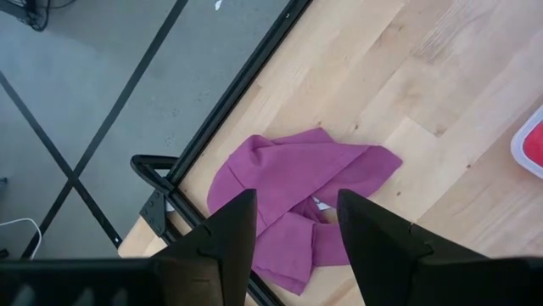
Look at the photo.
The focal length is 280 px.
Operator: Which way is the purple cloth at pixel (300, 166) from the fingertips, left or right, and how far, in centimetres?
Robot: right by 2.5 cm
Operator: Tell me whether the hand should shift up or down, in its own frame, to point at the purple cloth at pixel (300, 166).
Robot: down
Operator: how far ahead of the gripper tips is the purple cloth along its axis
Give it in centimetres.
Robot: approx. 24.3 cm
